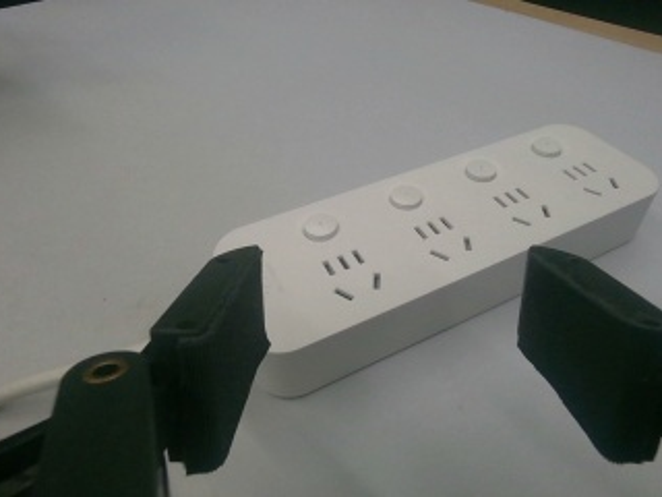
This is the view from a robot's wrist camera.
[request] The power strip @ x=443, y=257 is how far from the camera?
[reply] About 17.6 centimeters from the camera.
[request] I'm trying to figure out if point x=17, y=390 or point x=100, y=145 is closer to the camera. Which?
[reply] Closer: point x=17, y=390
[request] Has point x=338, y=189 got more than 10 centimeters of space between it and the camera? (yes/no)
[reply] yes
